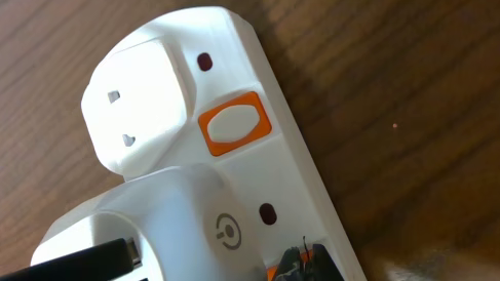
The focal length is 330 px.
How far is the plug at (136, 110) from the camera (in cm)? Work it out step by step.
Real span: about 4.4 cm
Edge pixels: (117, 54), (155, 163)
Span in pixels = sqrt((155 - 117)^2 + (163 - 54)^2) = 115 px
Depth = focal length * real span / span in pixels = 330 * 4.4 / 115 = 12.6 cm
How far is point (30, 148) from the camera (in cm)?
19.8
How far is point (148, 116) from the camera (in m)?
0.117
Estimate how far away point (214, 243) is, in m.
0.080
